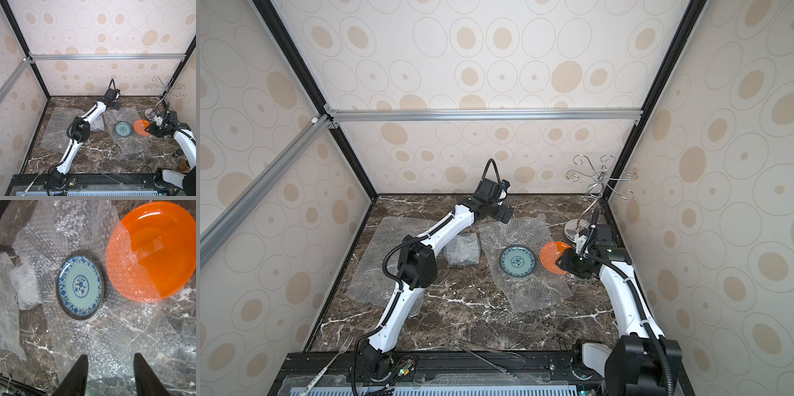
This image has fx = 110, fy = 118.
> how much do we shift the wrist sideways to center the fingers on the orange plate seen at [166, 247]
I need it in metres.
Right 0.090m.
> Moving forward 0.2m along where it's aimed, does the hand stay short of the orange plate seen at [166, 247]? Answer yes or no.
No.
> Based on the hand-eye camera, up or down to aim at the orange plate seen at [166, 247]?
Up.
